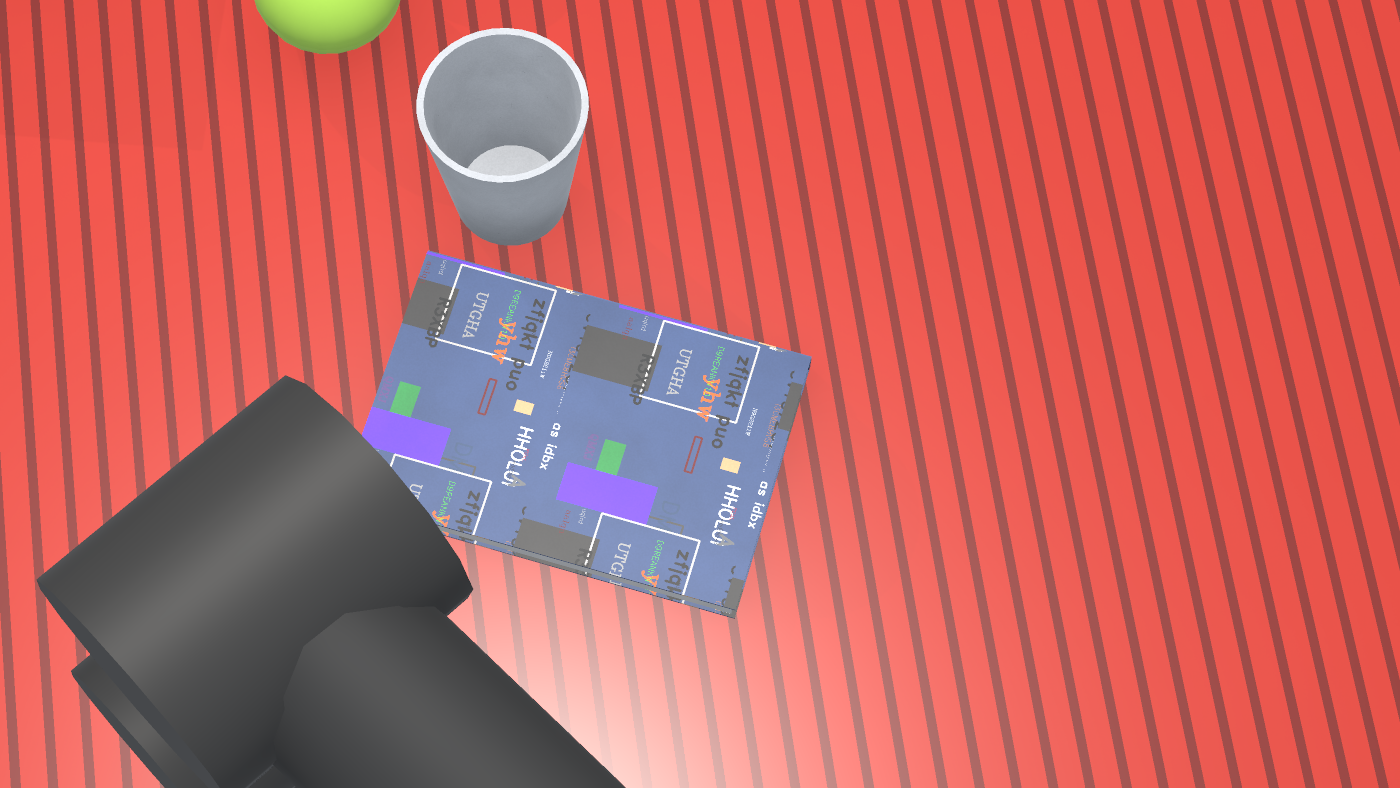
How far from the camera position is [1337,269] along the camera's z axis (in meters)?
1.30

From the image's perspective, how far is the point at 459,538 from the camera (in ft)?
4.08

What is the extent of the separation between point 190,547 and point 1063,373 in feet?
1.92

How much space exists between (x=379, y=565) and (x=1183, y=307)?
23.45 inches

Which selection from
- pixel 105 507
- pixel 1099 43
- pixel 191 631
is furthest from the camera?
pixel 1099 43

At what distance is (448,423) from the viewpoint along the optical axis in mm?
1250

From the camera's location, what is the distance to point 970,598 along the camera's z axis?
4.069 feet

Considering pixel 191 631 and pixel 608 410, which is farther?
pixel 608 410

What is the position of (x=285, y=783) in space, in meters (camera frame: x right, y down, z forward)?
(-0.142, 0.133, 0.997)

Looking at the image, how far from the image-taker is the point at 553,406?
125.4 cm

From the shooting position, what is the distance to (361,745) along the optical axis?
77.6 cm

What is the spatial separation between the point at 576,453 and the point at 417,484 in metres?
0.07

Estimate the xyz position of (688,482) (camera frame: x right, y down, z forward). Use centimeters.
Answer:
(-0.5, 3.8, 124.3)

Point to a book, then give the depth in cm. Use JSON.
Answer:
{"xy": [586, 431], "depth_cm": 125.0}

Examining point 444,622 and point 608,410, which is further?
point 608,410

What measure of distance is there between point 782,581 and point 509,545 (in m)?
0.12

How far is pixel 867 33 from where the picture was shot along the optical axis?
4.386 ft

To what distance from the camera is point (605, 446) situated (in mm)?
1248
